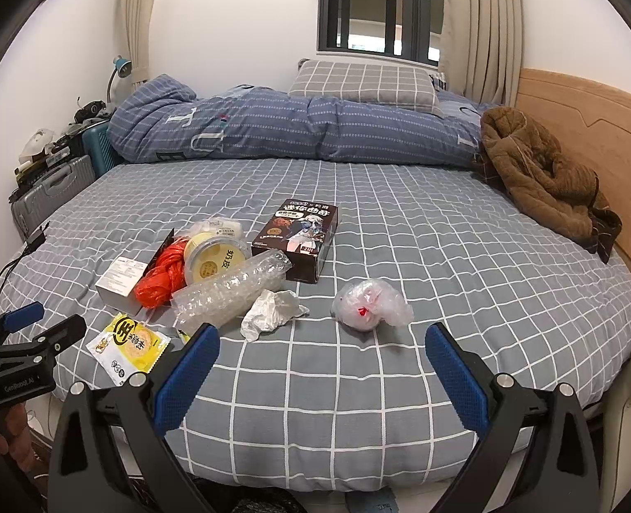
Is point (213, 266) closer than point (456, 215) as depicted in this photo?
Yes

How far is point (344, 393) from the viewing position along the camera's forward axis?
0.214m

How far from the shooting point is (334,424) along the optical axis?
193 millimetres

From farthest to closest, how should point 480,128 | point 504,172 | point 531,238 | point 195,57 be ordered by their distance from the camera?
point 195,57 > point 480,128 > point 504,172 > point 531,238

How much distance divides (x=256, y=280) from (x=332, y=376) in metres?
0.128

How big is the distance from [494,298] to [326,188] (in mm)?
469

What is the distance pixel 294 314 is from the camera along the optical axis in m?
0.281

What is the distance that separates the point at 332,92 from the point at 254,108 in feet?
1.050

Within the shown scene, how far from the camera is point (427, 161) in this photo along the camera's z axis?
0.820 metres

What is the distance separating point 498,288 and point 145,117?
132.9 cm

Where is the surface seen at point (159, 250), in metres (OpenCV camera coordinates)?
(-0.225, -0.009, 0.318)

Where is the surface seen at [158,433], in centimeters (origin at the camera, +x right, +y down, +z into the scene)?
(-4.2, 4.6, 4.5)

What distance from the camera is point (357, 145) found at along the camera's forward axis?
30.65 inches

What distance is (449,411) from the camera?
0.193m

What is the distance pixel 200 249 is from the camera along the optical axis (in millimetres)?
266

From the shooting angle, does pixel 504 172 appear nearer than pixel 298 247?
No

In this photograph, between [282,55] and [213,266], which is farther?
[282,55]

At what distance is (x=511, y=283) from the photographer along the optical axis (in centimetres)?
32.2

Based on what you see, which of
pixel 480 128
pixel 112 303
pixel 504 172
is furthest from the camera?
pixel 480 128

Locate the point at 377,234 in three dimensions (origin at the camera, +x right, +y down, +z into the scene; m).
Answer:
(0.108, -0.038, 0.437)

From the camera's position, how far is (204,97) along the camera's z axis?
1078mm

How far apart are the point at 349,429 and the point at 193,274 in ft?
0.763

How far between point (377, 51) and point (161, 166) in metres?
1.212
